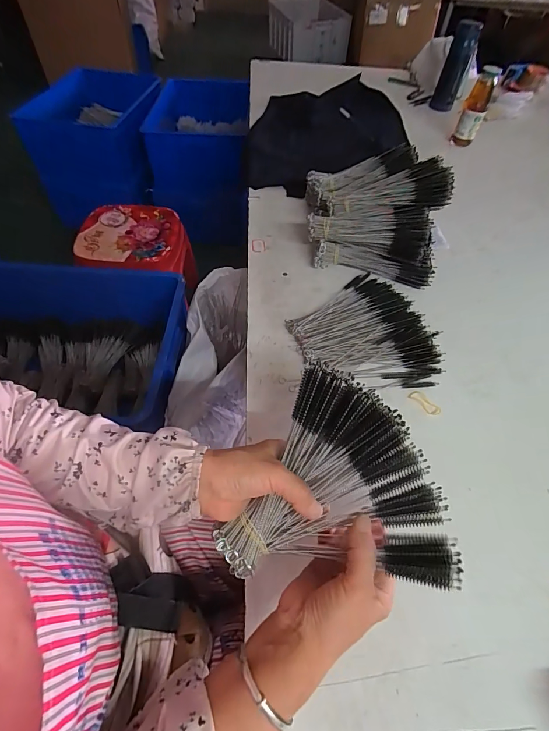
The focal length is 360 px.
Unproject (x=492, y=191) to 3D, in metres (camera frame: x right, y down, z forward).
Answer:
(0.493, -0.394, 0.808)

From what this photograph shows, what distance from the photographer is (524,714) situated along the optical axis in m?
0.308

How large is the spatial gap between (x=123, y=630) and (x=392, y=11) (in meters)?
2.791

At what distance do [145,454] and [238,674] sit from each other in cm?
17.6

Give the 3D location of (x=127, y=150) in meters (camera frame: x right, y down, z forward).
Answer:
(-0.586, -0.862, 1.429)

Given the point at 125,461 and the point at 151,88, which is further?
the point at 151,88

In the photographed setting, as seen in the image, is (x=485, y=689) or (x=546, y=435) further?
(x=546, y=435)

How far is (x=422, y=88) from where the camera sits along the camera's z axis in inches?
46.08

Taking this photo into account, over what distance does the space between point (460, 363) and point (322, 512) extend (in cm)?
33.7

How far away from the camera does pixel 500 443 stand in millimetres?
457

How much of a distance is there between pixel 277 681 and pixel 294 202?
2.573 feet

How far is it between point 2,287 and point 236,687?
101.5 cm

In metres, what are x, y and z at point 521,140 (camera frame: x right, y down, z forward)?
(0.684, -0.624, 0.990)

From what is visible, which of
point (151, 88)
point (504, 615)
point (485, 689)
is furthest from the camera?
point (151, 88)

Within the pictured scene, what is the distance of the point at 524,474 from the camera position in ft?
1.426

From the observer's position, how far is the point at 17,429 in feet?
0.954

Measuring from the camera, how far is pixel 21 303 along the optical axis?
931mm

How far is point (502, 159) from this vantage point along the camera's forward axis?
92.3 centimetres

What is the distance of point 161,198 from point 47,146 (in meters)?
0.455

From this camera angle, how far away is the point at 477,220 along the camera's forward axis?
0.754m

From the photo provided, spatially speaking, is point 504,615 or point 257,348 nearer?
point 504,615

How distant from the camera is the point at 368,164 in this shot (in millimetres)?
703

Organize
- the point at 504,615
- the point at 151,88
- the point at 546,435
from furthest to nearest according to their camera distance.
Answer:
the point at 151,88
the point at 546,435
the point at 504,615
